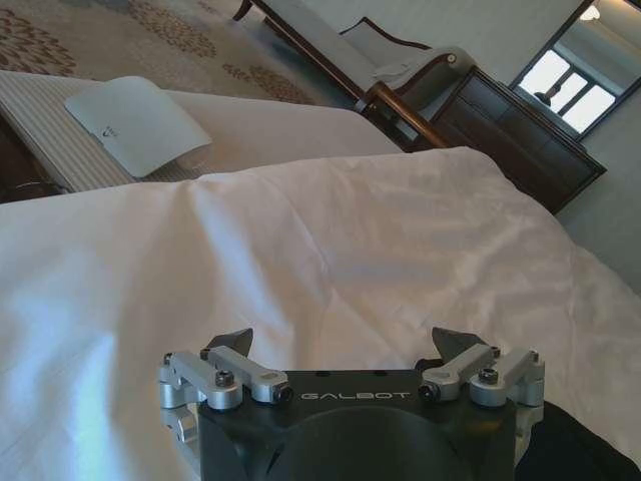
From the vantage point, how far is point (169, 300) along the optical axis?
0.260 metres

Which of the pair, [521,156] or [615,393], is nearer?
[615,393]

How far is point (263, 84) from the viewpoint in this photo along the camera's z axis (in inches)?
103.11

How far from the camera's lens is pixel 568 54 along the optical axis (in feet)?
9.361

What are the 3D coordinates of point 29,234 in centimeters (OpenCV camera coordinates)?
(-17.4, -0.6, 23.3)

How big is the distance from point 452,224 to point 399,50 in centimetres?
305.7

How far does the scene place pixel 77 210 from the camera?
26.2 centimetres

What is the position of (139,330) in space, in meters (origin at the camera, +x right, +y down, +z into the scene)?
(-0.109, 0.050, 0.233)

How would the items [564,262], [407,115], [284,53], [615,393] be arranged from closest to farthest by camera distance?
[615,393], [564,262], [407,115], [284,53]

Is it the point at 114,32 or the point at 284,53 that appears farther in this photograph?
the point at 284,53

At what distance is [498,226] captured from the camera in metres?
0.921

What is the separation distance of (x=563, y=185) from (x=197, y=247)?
117.34 inches

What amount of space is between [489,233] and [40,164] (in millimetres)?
774

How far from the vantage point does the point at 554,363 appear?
1.824 ft

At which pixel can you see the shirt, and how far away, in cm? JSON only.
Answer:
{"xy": [575, 445], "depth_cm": 35.5}

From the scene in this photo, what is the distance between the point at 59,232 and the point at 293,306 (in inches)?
6.93

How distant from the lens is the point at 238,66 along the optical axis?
259.4 centimetres

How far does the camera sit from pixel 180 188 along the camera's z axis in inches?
13.15
